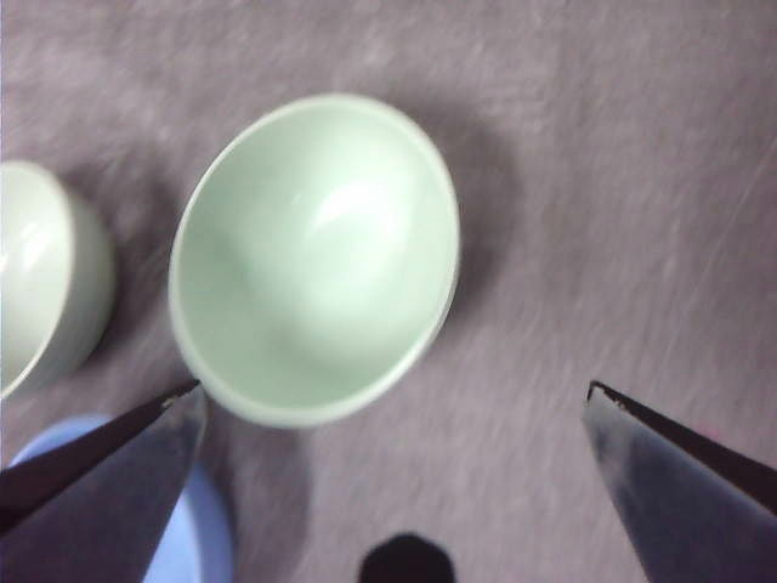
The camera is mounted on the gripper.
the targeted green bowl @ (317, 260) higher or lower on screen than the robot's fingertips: higher
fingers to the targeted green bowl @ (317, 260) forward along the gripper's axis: 6.2 inches
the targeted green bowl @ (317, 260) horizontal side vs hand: left
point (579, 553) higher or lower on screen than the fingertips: lower
